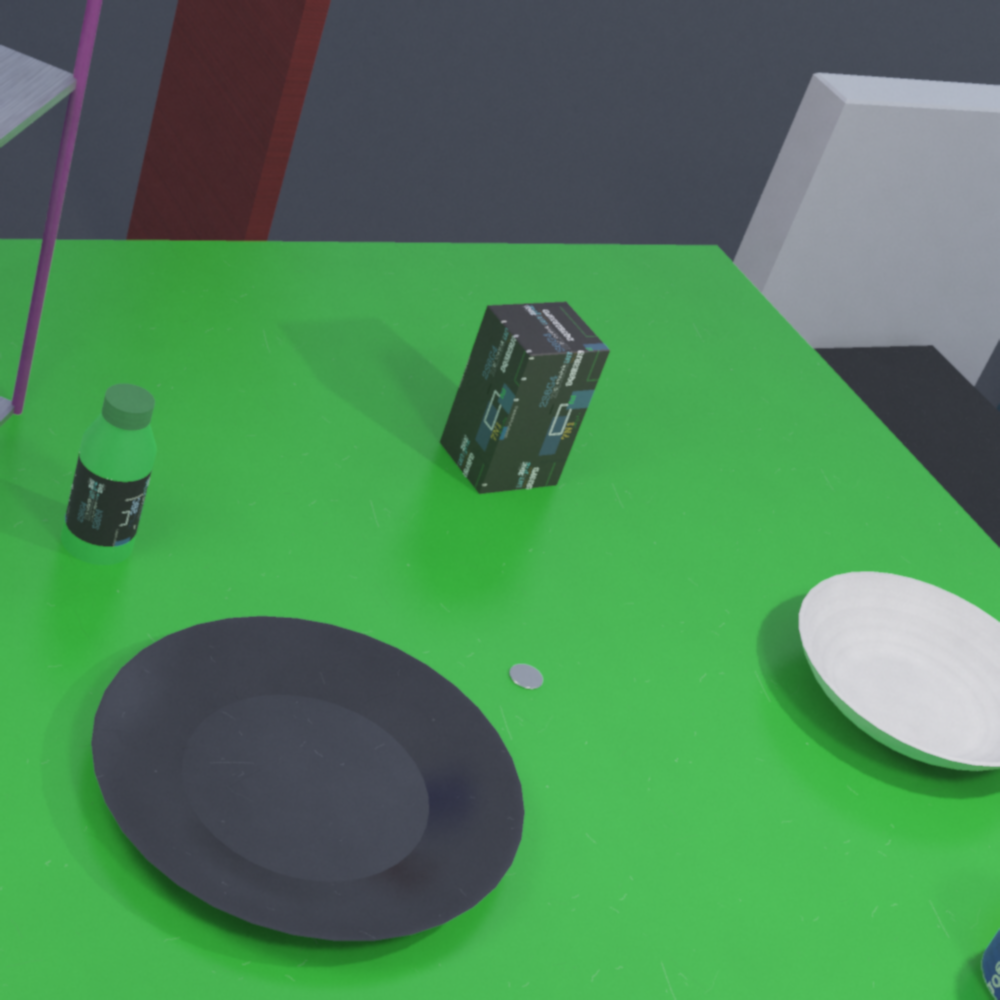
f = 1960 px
Question: Where along the depth axis is point (438, 200), counting from the camera?
Answer: 3.28 m

Question: Estimate how far from the lens the coin at (526, 676) is.
Answer: 1.26 m

Question: distance from camera to the box at (523, 396)?
Answer: 1.36 m

Question: Depth to the bottle at (111, 478), please.
Answer: 1.18 m

Question: How far away from the viewer does the plate at (308, 778) sit?
Answer: 1.12 m

Question: In this picture, how far from the camera is point (284, 463)?
Answer: 1.37 m

